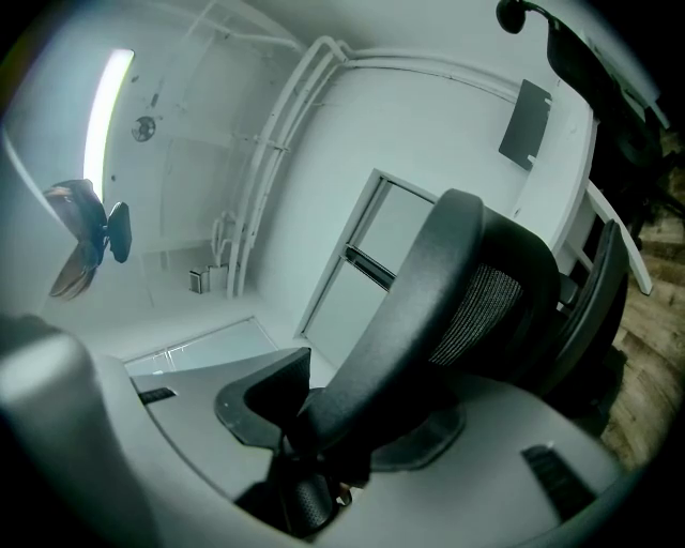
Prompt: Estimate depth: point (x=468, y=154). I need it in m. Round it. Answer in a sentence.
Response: Point (x=468, y=154) has a depth from the camera of 0.77 m.

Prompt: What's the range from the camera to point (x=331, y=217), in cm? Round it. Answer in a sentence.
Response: The distance between the lens and point (x=331, y=217) is 143 cm.

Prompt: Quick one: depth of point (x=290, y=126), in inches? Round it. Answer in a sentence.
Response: In camera coordinates, point (x=290, y=126) has a depth of 49 in.

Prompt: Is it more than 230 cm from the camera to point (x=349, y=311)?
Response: No

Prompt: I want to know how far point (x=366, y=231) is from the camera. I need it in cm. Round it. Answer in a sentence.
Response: Point (x=366, y=231) appears at a camera distance of 146 cm.

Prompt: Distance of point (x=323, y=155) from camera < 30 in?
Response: No

